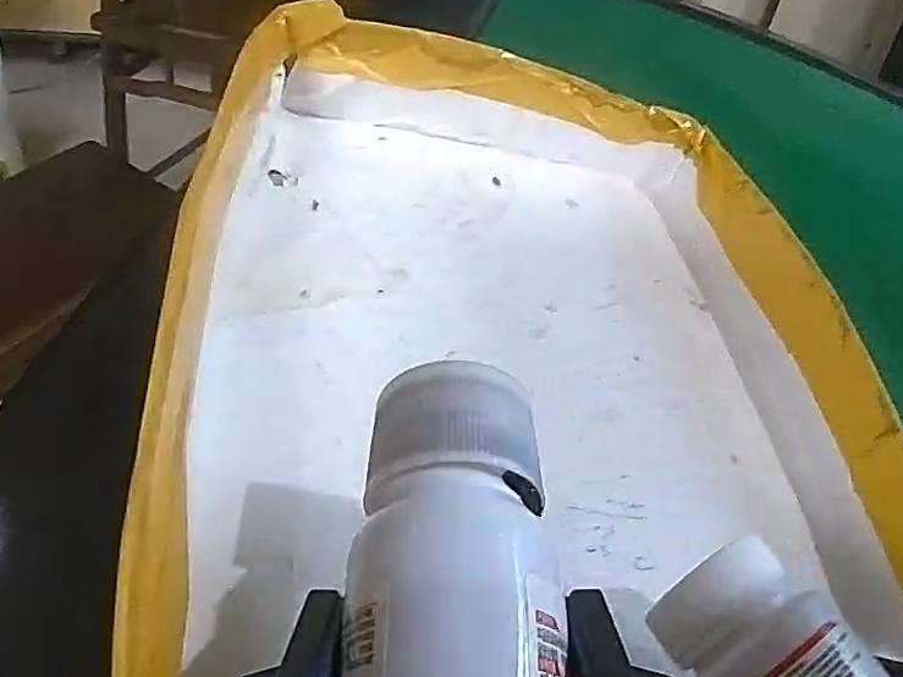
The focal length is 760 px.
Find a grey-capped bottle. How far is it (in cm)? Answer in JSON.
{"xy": [445, 594], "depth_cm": 10.2}
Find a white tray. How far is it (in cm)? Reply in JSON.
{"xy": [491, 251], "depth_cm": 22.3}
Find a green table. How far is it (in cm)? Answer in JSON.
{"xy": [854, 190], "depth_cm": 37.1}
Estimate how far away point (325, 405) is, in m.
0.169
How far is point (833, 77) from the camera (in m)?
0.536
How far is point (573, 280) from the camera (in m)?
0.227
